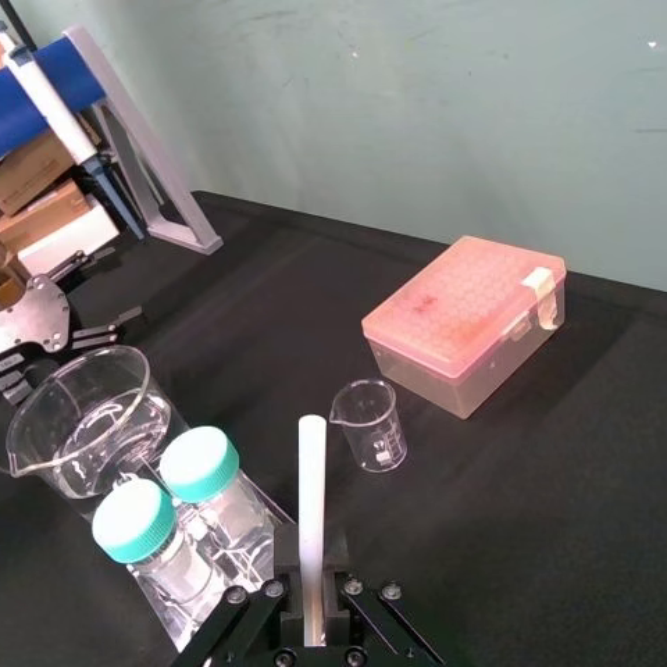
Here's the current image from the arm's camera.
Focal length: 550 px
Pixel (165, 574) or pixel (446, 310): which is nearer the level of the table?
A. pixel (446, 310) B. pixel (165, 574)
A
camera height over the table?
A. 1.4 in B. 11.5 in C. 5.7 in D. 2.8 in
B
